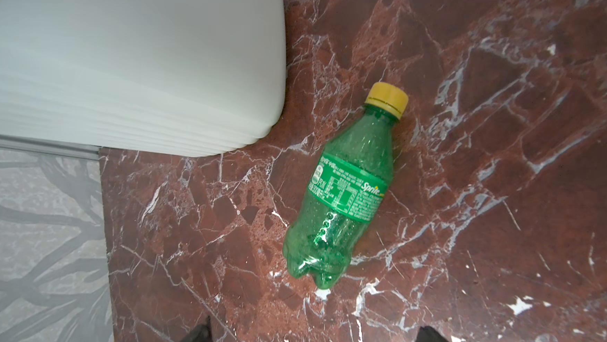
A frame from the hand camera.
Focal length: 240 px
Q: Reading the picture as a north-up map, is the yellow cap at (387, 96) further south than the dimpled green bottle at (352, 176)?
A: No
Q: If a plan requires the yellow cap at (387, 96) to be left of the gripper in the camera view, is that requirement met?
A: No
Q: If the yellow cap at (387, 96) were pushed farther away from the gripper in the camera view, which side of the gripper would it end up on, left or right?
A: Right
